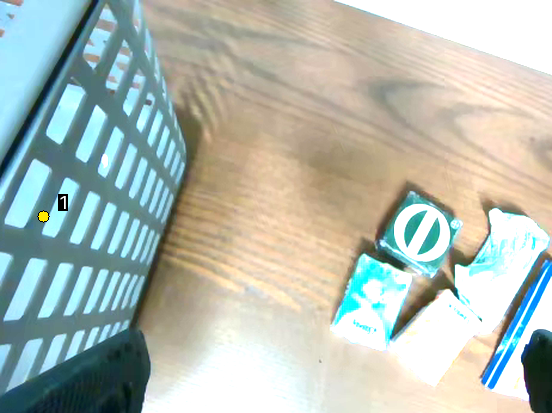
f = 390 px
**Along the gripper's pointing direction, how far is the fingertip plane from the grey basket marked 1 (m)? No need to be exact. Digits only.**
0.07

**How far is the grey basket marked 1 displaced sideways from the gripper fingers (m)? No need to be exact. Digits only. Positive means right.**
-0.12

